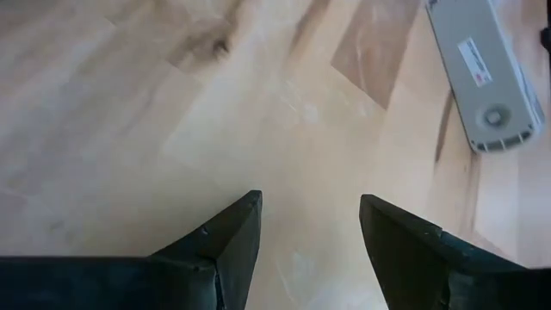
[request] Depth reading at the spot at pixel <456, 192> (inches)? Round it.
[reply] Roughly 7 inches
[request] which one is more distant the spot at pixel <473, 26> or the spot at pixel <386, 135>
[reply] The spot at pixel <473, 26>
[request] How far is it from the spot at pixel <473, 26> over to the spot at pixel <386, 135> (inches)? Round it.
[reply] Roughly 4 inches
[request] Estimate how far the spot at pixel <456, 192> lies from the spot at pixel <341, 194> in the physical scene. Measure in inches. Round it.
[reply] Roughly 4 inches
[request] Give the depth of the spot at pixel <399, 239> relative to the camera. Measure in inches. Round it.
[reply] Roughly 3 inches
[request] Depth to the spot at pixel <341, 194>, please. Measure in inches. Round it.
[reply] Roughly 5 inches
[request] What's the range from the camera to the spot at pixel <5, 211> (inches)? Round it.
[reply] Roughly 3 inches
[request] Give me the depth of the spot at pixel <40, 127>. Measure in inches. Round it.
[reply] Roughly 3 inches
